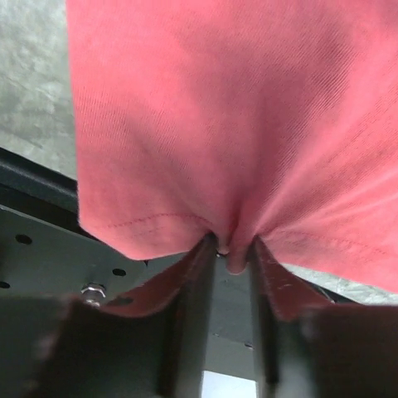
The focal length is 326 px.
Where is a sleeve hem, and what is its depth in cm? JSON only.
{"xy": [146, 224], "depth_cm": 13.0}
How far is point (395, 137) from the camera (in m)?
0.111
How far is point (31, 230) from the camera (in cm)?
13.0
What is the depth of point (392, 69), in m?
0.098
